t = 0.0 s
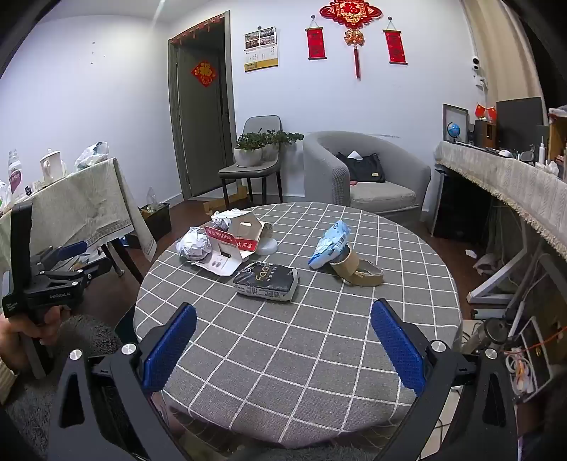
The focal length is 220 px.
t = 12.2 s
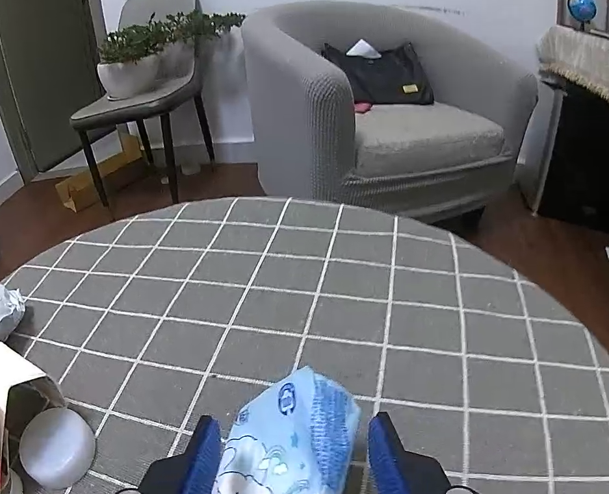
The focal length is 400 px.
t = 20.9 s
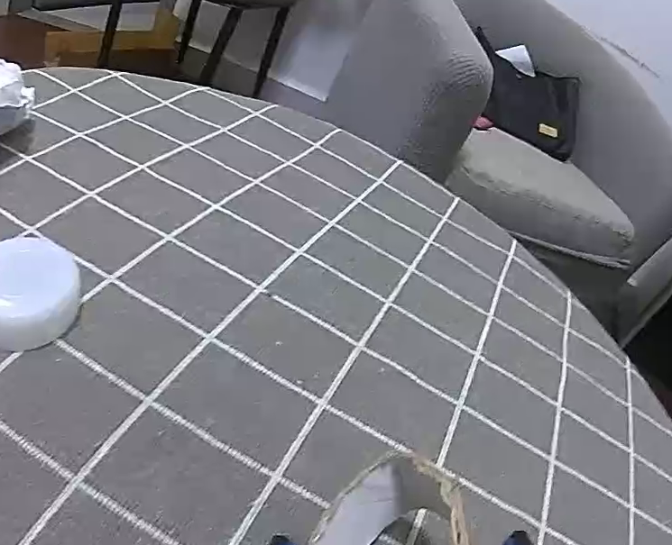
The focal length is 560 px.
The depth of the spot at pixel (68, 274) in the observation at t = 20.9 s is fifteen centimetres.
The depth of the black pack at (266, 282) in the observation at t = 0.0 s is twenty-five centimetres.
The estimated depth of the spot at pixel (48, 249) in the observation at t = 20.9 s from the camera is sixteen centimetres.
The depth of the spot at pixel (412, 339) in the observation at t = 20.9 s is twenty centimetres.
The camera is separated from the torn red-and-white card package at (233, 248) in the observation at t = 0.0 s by thirty centimetres.
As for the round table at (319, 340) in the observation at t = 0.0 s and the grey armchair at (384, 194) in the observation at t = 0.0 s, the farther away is the grey armchair.
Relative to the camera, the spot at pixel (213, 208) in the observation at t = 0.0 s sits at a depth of one hundred eighty-six centimetres.
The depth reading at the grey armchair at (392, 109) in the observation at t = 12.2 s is one hundred five centimetres.
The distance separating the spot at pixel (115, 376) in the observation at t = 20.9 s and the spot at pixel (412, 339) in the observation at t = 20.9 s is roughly eleven centimetres.
